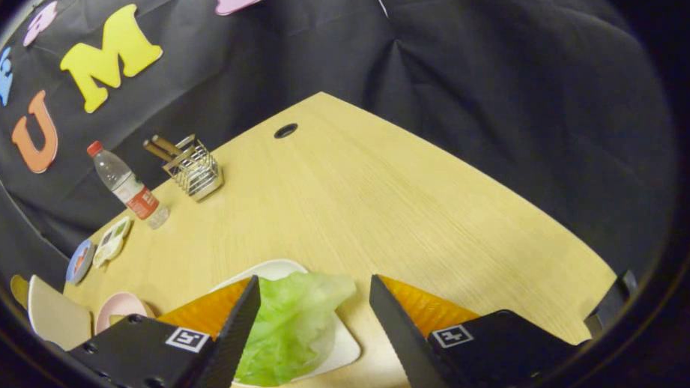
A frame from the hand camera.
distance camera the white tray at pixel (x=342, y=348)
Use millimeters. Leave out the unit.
150

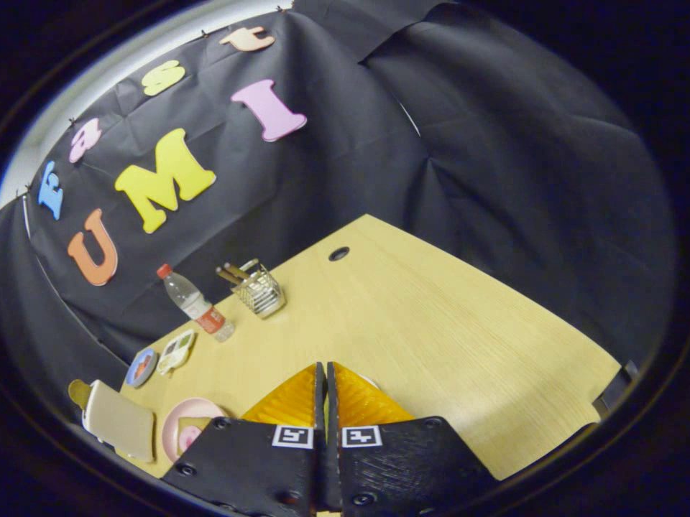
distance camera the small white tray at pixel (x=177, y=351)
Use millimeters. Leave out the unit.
464

